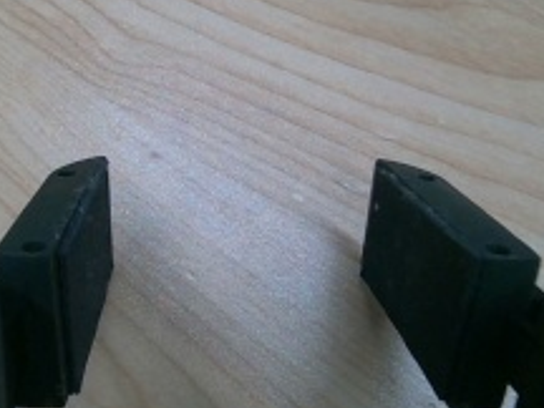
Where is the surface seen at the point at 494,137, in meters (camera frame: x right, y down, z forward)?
(0.050, -0.015, 0.132)

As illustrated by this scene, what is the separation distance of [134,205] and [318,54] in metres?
0.060

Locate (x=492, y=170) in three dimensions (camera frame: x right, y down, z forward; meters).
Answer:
(0.048, -0.008, 0.128)

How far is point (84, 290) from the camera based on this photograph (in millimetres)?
74

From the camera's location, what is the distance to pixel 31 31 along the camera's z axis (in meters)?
0.130

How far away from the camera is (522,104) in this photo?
137 mm

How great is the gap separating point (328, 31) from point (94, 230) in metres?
0.087

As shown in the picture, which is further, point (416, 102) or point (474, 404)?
point (416, 102)

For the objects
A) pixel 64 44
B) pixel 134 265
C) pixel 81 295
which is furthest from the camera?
pixel 64 44

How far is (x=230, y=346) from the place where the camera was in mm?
102

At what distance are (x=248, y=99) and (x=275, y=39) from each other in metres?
0.021

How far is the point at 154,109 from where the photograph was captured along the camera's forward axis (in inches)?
4.86

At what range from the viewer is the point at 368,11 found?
0.146 metres

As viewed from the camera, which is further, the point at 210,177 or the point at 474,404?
the point at 210,177

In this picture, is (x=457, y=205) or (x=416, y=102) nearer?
(x=457, y=205)

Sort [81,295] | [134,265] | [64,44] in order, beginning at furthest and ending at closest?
[64,44] > [134,265] > [81,295]

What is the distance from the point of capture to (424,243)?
8.4 centimetres

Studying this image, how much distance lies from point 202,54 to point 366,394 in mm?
84

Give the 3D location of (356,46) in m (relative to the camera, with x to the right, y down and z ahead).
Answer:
(0.021, -0.040, 0.140)

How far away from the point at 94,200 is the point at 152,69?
0.056m

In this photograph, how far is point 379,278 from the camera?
0.336 feet

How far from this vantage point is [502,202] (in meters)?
0.124
